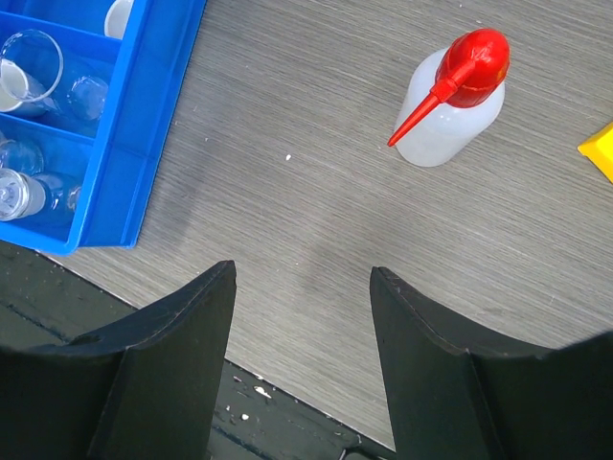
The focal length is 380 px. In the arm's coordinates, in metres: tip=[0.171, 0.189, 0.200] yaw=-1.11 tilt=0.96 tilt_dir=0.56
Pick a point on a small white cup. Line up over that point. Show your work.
Small white cup: pixel (116, 21)
Spot straight below the gripper: (333, 265)
Offset right in the picture ≈ -0.196 m
Offset up in the picture ≈ 0.220 m
Picture right, in the arm's axes = (cos(yaw), sin(yaw)) = (cos(-1.11), sin(-1.11)) = (0.445, -0.896)
Picture up, in the arm's axes = (-sin(yaw), cos(yaw)) = (0.896, 0.445)
Move = offset right · picture right + offset up · picture up = -0.196 · (0.445, -0.896) + 0.220 · (0.896, 0.445) = (0.110, 0.274) m
Target = tip + move = (0.171, 0.189) + (0.110, 0.274) = (0.281, 0.463) m
Length of the move = √(0.110² + 0.274²) = 0.295 m
Already lined up (within 0.02 m)? 0.295 ≥ 0.02, so no
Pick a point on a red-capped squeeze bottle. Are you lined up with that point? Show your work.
Red-capped squeeze bottle: pixel (454, 98)
Spot straight below the gripper: (333, 265)
Offset right in the picture ≈ 0.077 m
Offset up in the picture ≈ 0.096 m
Picture right, in the arm's axes = (cos(yaw), sin(yaw)) = (cos(-1.11), sin(-1.11)) = (0.445, -0.896)
Picture up, in the arm's axes = (-sin(yaw), cos(yaw)) = (0.896, 0.445)
Move = offset right · picture right + offset up · picture up = 0.077 · (0.445, -0.896) + 0.096 · (0.896, 0.445) = (0.120, -0.026) m
Target = tip + move = (0.171, 0.189) + (0.120, -0.026) = (0.291, 0.163) m
Length of the move = √(0.120² + (-0.026)²) = 0.123 m
Lined up (within 0.02 m)? 0.123 ≥ 0.02, so no
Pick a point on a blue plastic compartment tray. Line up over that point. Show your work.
Blue plastic compartment tray: pixel (116, 158)
Spot straight below the gripper: (333, 265)
Offset right in the picture ≈ -0.167 m
Offset up in the picture ≈ 0.083 m
Picture right, in the arm's axes = (cos(yaw), sin(yaw)) = (cos(-1.11), sin(-1.11)) = (0.445, -0.896)
Picture up, in the arm's axes = (-sin(yaw), cos(yaw)) = (0.896, 0.445)
Move = offset right · picture right + offset up · picture up = -0.167 · (0.445, -0.896) + 0.083 · (0.896, 0.445) = (0.000, 0.187) m
Target = tip + move = (0.171, 0.189) + (0.000, 0.187) = (0.171, 0.376) m
Length of the move = √(0.000² + 0.187²) = 0.187 m
Already lined up (within 0.02 m)? 0.187 ≥ 0.02, so no
